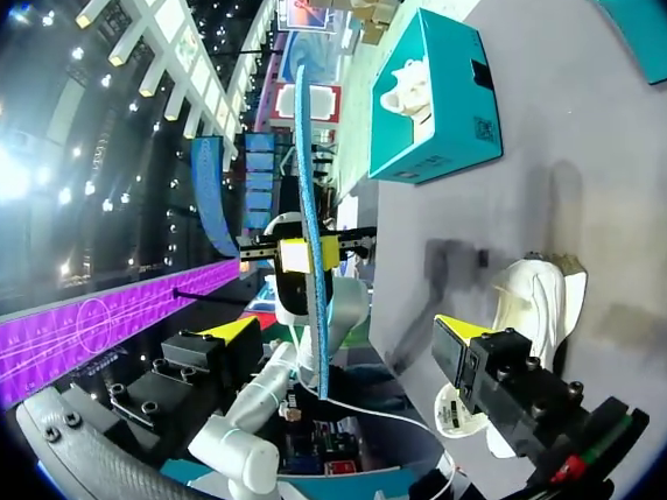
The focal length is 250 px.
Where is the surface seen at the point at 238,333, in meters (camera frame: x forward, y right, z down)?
(0.090, -0.038, 0.034)

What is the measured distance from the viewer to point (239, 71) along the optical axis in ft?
20.327

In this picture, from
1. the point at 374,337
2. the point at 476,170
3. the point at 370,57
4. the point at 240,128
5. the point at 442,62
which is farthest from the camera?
the point at 240,128

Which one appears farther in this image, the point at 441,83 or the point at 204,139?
the point at 204,139

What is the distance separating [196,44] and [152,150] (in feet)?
11.692

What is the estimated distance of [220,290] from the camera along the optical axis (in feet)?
24.791

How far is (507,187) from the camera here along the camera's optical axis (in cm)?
31.4

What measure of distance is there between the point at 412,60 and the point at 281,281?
1.701 feet

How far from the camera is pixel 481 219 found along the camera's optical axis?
1.271 ft

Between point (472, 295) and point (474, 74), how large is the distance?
0.405m

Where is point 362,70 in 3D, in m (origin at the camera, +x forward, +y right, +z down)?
(4.480, 0.596, -4.033)

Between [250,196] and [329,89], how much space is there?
4.159m

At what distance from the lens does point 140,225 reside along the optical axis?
5.217 meters

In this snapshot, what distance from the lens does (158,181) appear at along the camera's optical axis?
5.521m

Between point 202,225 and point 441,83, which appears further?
point 202,225

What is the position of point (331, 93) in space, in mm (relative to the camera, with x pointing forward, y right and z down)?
(6467, -110, -4746)

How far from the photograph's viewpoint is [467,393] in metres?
0.073

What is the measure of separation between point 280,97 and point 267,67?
4.774 ft

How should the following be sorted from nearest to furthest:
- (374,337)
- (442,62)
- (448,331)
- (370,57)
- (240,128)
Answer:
1. (448,331)
2. (442,62)
3. (374,337)
4. (370,57)
5. (240,128)

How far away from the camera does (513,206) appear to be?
304mm

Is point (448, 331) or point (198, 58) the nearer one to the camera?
point (448, 331)

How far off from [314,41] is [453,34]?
7.824m

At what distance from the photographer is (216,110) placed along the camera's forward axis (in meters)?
6.464
